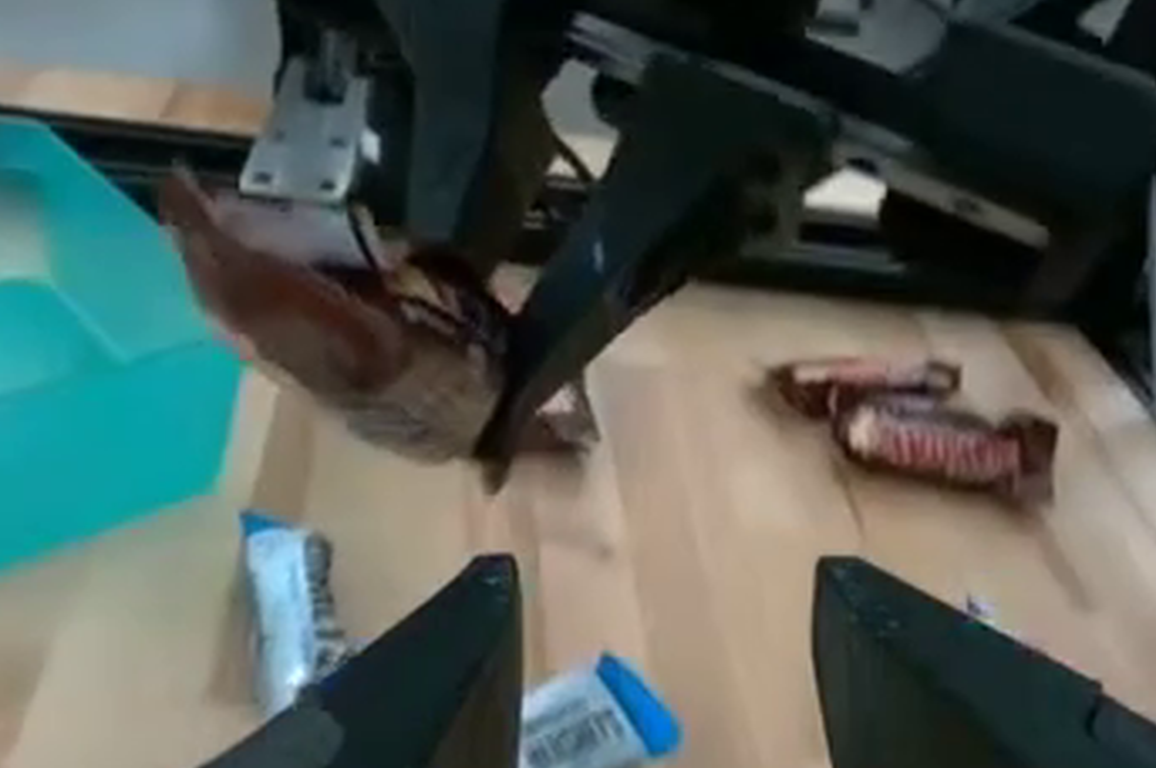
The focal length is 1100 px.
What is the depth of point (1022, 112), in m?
0.170
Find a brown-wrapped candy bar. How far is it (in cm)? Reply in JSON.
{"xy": [911, 436], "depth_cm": 44.0}
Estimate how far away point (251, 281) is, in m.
0.129
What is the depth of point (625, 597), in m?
0.366
